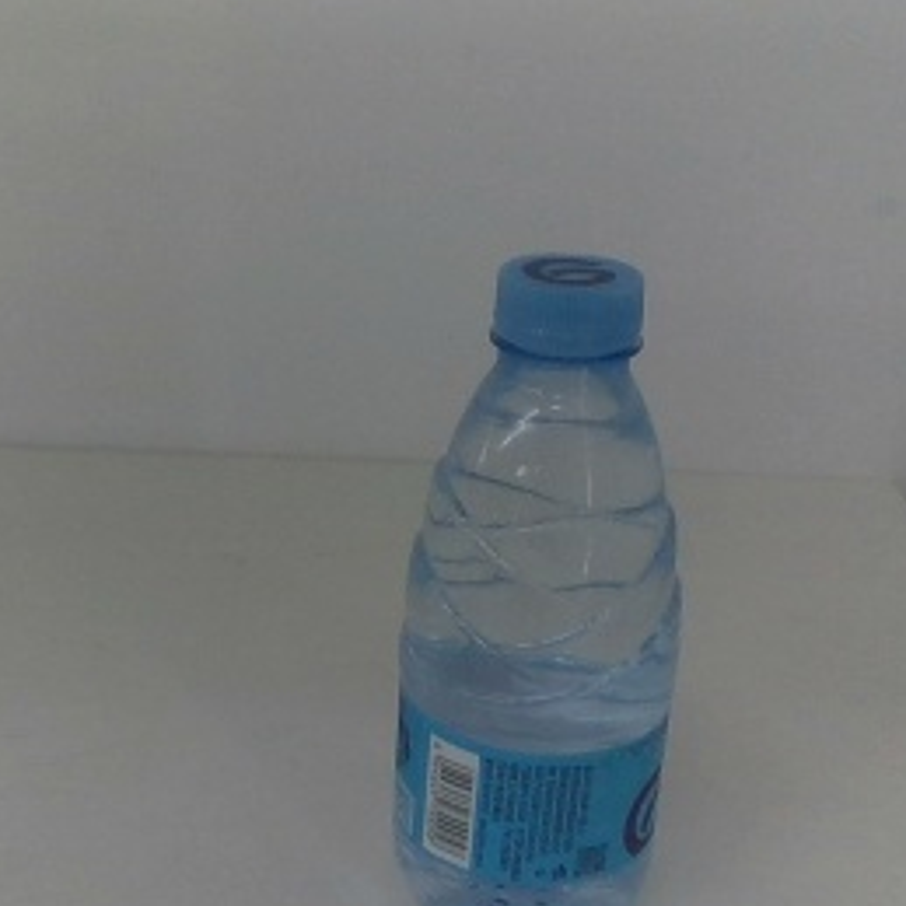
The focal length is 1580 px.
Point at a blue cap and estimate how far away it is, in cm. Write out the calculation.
Pixel: (568, 295)
Edge pixels: (498, 307), (641, 307)
Span in pixels = 641 − 498 = 143 px
Actual span ≈ 3.0 cm
Depth = focal length × actual span / span in pixels = 1580 × 3.0 / 143 = 33.1 cm
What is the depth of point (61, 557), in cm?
56.2
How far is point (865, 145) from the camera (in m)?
0.577
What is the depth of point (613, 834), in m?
0.369
